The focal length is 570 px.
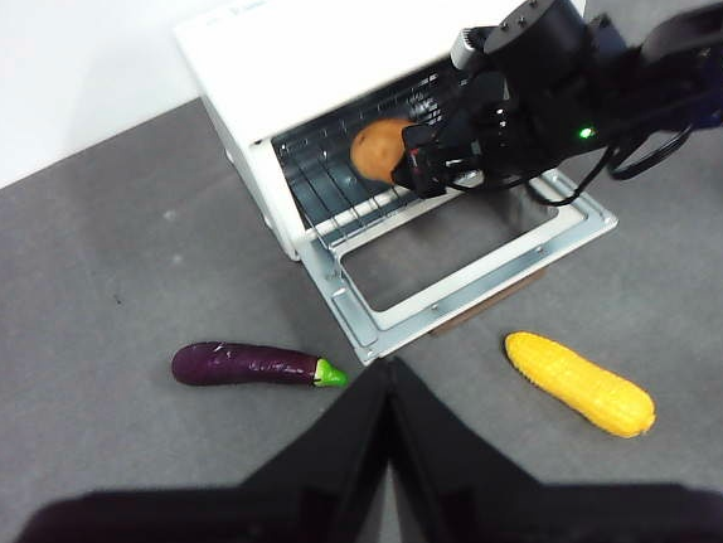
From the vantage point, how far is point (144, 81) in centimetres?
79.5

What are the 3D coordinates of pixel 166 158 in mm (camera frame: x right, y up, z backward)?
(-261, 153, -783)

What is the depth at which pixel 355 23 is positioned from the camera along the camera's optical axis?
0.535m

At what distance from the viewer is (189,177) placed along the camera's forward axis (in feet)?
2.477

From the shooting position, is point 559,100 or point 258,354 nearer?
point 559,100

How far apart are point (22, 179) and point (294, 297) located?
0.455 meters

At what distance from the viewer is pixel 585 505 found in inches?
2.11

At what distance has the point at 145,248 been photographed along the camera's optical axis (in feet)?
2.293

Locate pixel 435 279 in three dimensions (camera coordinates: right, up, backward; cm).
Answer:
(7.9, -0.8, -60.8)

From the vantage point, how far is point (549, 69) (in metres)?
0.378

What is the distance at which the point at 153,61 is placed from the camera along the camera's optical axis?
0.781m

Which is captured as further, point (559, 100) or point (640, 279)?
point (640, 279)

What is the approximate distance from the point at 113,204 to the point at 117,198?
11 mm

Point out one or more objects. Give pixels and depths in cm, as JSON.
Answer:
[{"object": "yellow corn cob", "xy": [580, 384], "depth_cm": 48.1}, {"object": "orange-brown potato", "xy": [381, 150], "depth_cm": 53.0}, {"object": "oven", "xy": [353, 9], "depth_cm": 54.8}, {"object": "purple eggplant", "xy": [247, 363], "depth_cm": 54.7}]

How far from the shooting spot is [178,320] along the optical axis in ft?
2.076

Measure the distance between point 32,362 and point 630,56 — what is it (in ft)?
2.086

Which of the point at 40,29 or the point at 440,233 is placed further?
the point at 40,29

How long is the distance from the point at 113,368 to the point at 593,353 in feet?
1.582
